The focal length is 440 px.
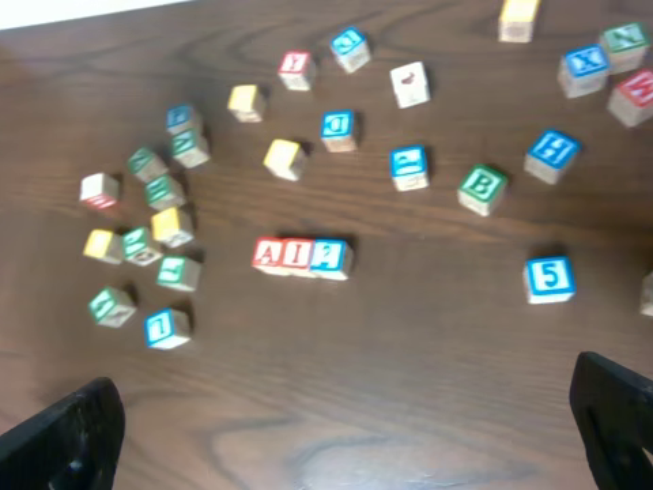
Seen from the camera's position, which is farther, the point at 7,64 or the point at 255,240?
the point at 7,64

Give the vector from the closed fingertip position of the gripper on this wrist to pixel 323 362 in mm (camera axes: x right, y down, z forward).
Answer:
(-4, 74, 312)

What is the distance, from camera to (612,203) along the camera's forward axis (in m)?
0.369

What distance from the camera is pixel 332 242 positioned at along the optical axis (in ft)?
1.345

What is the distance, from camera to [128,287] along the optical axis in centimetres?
51.0

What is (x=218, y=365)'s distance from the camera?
0.440 metres

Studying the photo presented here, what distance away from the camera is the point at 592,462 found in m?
0.088

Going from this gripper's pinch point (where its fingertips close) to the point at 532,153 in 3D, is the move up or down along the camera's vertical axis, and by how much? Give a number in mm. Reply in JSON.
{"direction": "up", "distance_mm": 113}

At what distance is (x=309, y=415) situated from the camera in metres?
0.395

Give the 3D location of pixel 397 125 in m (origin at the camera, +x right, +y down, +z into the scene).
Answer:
(0.075, -0.126, 0.463)

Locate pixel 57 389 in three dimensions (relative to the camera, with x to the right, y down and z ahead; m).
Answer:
(-0.300, 0.162, 0.494)

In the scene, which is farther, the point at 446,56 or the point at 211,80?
the point at 211,80

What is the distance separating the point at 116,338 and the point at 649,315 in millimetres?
510

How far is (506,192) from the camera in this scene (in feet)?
1.319

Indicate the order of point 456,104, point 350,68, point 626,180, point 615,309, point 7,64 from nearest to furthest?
point 615,309
point 626,180
point 456,104
point 350,68
point 7,64

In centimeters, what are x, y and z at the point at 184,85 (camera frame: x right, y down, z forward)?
(-19.0, -21.5, 59.1)

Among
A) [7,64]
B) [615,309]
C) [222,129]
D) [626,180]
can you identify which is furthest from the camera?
[7,64]

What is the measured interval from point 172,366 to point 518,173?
0.392 meters

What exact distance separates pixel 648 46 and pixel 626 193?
15.4 centimetres

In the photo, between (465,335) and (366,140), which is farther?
(366,140)

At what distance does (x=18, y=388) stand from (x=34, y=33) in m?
0.607

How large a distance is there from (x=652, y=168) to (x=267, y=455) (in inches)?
16.45

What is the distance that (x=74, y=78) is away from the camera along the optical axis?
680mm

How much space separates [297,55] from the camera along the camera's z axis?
1.638 feet

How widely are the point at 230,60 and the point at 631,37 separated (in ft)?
1.464

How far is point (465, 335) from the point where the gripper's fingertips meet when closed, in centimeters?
30.5

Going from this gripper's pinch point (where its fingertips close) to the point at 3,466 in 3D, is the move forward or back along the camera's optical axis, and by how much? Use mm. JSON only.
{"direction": "back", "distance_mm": 30}
